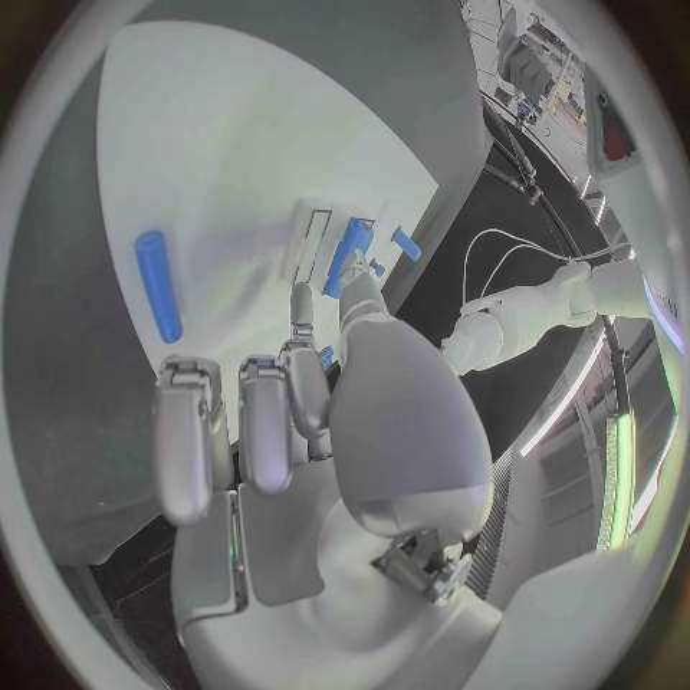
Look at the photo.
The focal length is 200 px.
Operator: Ranking pixel (361, 166) and pixel (380, 240) by distance from the camera, which comes out farther?
Robot: Pixel (380, 240).
Operator: How far into the scene is pixel (466, 187), counting from the camera? No need to be exact.
Robot: 0.41 m.
Operator: I want to know how far pixel (401, 186) is from the camera. No need to be exact.
Robot: 0.19 m.
Operator: Need the farther of pixel (173, 301) and pixel (327, 186) from the camera.
Robot: Pixel (327, 186).
Operator: Where along the depth axis is pixel (460, 206), counting from the camera? No need to be exact.
Robot: 0.50 m.
Operator: distance from pixel (361, 166) to pixel (460, 206)? No need to be exact.
Robot: 0.59 m.
